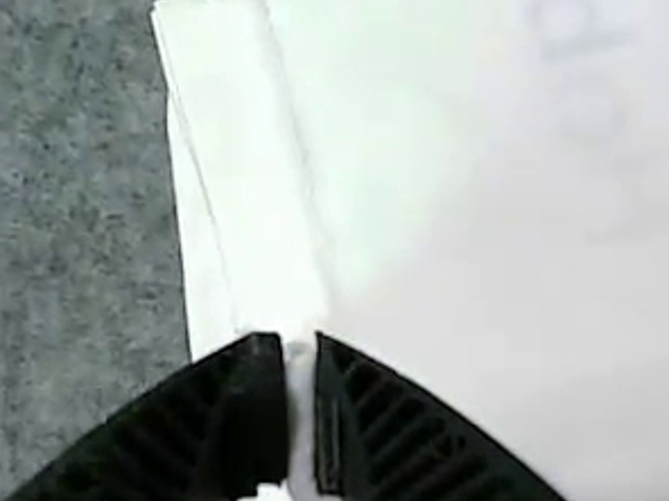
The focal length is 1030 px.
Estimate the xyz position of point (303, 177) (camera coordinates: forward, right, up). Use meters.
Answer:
(0.177, -0.005, 0.013)

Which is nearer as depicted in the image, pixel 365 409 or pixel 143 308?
pixel 365 409

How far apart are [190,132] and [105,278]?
1.26 inches

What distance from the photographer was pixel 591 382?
172mm

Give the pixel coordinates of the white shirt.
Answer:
(652, 211)

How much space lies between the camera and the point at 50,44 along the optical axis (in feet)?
0.612

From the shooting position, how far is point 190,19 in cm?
18.1

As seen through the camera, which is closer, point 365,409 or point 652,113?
point 365,409

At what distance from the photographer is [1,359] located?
19.0 cm

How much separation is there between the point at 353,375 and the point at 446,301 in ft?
0.183

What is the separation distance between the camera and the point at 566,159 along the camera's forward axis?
0.176 meters

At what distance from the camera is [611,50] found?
0.580 ft

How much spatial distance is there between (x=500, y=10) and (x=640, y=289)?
0.054m

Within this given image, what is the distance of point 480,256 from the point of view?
17.5cm

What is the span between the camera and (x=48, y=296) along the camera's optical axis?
0.619 feet

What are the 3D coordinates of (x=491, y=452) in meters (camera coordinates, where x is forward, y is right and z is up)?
(0.104, 0.016, -0.020)

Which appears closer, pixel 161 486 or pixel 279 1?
pixel 161 486

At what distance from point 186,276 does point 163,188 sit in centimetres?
1.7
